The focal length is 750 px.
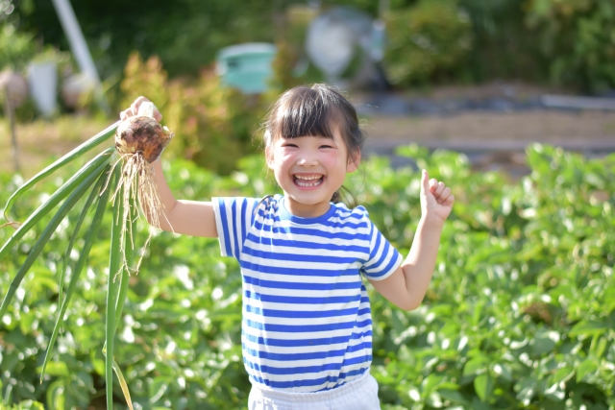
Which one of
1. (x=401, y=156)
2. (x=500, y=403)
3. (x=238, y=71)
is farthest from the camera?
(x=238, y=71)

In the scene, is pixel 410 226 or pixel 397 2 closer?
pixel 410 226

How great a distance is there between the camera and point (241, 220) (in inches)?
72.2

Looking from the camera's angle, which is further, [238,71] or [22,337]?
[238,71]

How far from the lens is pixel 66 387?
7.79 ft

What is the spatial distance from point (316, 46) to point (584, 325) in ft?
31.8

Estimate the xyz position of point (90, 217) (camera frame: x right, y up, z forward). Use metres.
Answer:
(-1.04, -0.06, 3.59)

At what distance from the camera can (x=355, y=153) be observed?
1841mm

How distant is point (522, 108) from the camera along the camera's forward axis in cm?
970

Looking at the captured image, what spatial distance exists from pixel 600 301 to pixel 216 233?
1408 mm

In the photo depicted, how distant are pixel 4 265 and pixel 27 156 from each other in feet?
13.4

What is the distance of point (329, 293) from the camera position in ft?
5.73

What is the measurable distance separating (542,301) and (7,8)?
39.9 ft

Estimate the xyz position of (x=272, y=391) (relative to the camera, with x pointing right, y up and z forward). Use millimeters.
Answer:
(-83, -441, 1769)

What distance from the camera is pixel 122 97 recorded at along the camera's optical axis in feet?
34.7

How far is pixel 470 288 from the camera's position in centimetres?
284

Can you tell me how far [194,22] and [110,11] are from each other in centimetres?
188

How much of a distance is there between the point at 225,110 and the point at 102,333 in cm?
348

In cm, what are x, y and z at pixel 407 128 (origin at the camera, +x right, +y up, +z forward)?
(117, 90, 873)

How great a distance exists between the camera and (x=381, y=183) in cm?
380

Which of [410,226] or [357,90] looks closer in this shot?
[410,226]

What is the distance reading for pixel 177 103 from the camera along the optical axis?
17.9 ft

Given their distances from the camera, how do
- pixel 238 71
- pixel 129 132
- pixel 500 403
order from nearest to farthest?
pixel 129 132, pixel 500 403, pixel 238 71
